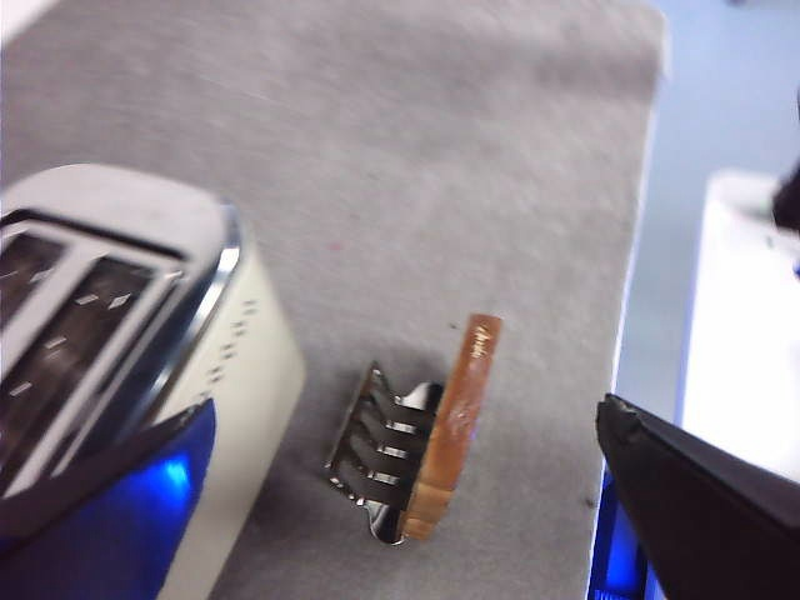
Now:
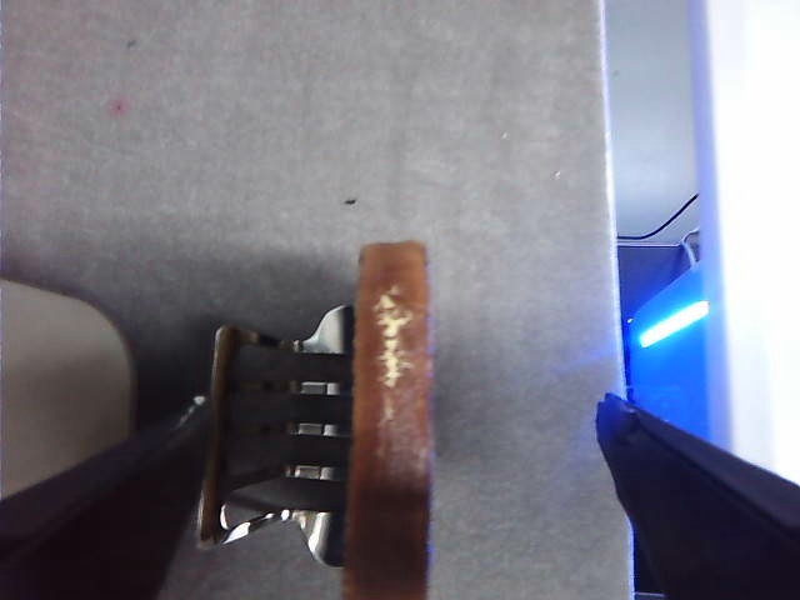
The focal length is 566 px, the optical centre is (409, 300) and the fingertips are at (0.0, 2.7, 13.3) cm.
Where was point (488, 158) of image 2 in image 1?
[542, 323]
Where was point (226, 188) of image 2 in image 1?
[383, 302]
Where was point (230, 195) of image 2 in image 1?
[383, 306]
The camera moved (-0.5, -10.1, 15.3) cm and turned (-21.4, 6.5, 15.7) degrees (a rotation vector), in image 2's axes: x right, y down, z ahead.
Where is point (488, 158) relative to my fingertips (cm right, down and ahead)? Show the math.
In image 1: (542, 323)
Lens distortion: small
With the camera's turn undone = (542, 323) rotated by (21.4, -6.5, -15.7) degrees = (454, 78)
Parallax in y = 78 - 158 = -80 px
Pixels from centre = 78 - 300 = -222 px
Depth = (focal length * move down - pixels from centre * move ahead) / parallax = (566 * (-10.1) - (-222) * 15.3) / (-80) = (-5716.6 - (-3396.6)) / (-80) = -2320 / (-80) = 29.0 cm
Right of the camera = (x - centre x) * depth / focal length = (488 - 409) * 29.0 / 566 = 4.0 cm
Down from the camera = (y - centre y) * depth / focal length = (158 - 300) * 29.0 / 566 = -7.3 cm
From the fingertips = (right, down, depth) - fingertips = (4.0, -7.3, 29.0) - (0.0, 2.7, 13.3) = (4.0, -10.0, 15.7) cm
Between the fingers? no
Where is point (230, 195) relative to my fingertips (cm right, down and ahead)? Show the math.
In image 1: (383, 306)
Lens distortion: small
With the camera's turn undone = (383, 306) rotated by (21.4, -6.5, -15.7) degrees = (286, 103)
Parallax in y = 103 - 195 = -92 px
Pixels from centre = 103 - 300 = -197 px
Depth = (focal length * move down - pixels from centre * move ahead) / parallax = (566 * (-10.1) - (-197) * 15.3) / (-92) = (-5716.6 - (-3014.1)) / (-92) = -2702.5 / (-92) = 29.4 cm
Right of the camera = (x - centre x) * depth / focal length = (230 - 409) * 29.4 / 566 = -9.3 cm
Down from the camera = (y - centre y) * depth / focal length = (195 - 300) * 29.4 / 566 = -5.5 cm
From the fingertips = (right, down, depth) - fingertips = (-9.3, -5.5, 29.4) - (0.0, 2.7, 13.3) = (-9.3, -8.2, 16.1) cm
Between the fingers? no
